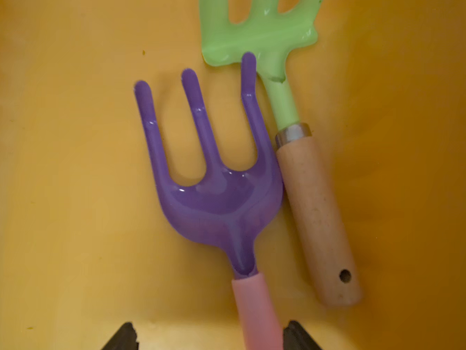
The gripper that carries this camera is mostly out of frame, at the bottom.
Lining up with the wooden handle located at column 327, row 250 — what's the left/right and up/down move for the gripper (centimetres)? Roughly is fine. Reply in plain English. Correction is 6 centimetres right and 2 centimetres up.
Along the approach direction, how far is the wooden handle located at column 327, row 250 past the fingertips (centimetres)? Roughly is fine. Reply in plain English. It's 3 centimetres.
